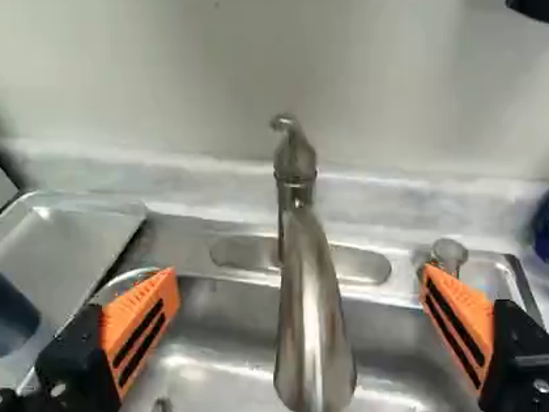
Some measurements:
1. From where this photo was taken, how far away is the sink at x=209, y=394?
Approximately 52.7 cm
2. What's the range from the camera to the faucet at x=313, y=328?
Approximately 18.4 cm
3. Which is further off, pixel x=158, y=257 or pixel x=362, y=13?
Pixel x=158, y=257
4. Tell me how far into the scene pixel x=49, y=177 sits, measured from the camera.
Approximately 56.9 cm
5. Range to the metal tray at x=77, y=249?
Approximately 49.8 cm
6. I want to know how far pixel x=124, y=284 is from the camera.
Approximately 46.4 cm
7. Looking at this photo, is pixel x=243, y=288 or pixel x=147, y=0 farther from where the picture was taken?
Pixel x=243, y=288
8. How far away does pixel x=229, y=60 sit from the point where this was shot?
Approximately 38.1 cm
